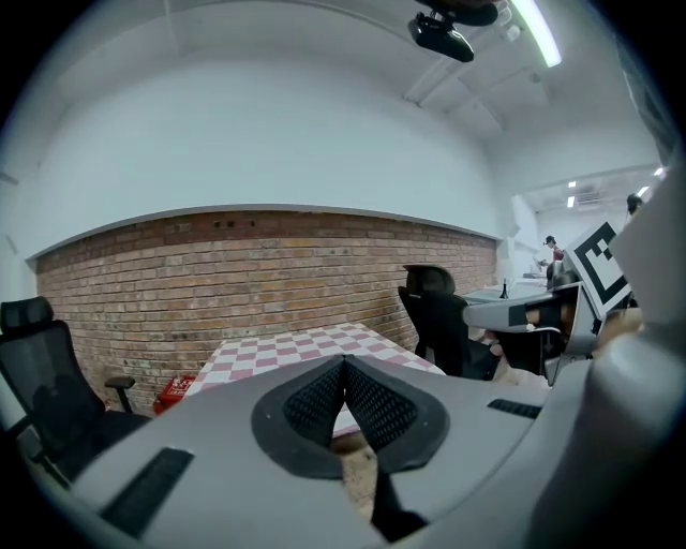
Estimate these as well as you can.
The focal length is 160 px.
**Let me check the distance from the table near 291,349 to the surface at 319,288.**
approximately 378 mm

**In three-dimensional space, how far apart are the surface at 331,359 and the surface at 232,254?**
approximately 892 mm

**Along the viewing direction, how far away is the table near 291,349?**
approximately 674 mm

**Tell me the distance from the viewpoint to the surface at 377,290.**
approximately 1083 mm

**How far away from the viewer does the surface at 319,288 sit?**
approximately 937 mm

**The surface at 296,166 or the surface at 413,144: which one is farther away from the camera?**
the surface at 413,144

